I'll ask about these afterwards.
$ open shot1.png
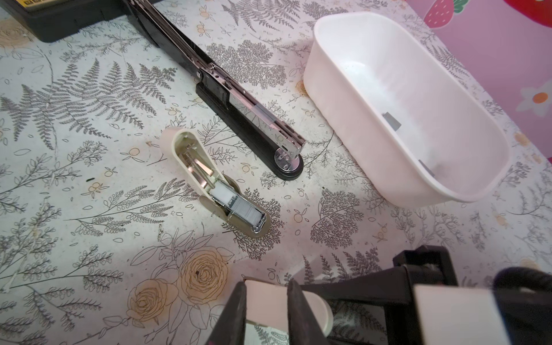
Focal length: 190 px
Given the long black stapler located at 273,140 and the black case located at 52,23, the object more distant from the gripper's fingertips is the black case.
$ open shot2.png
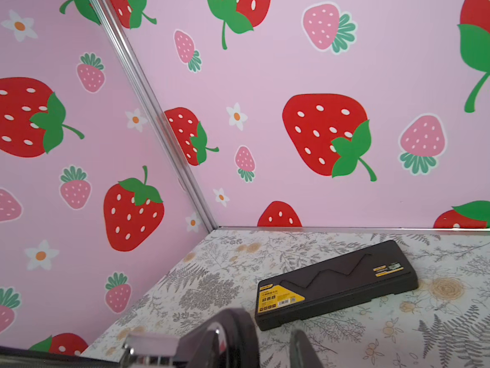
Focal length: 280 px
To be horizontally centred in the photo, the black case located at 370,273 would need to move left.
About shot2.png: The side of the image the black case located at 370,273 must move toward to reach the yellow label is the left.
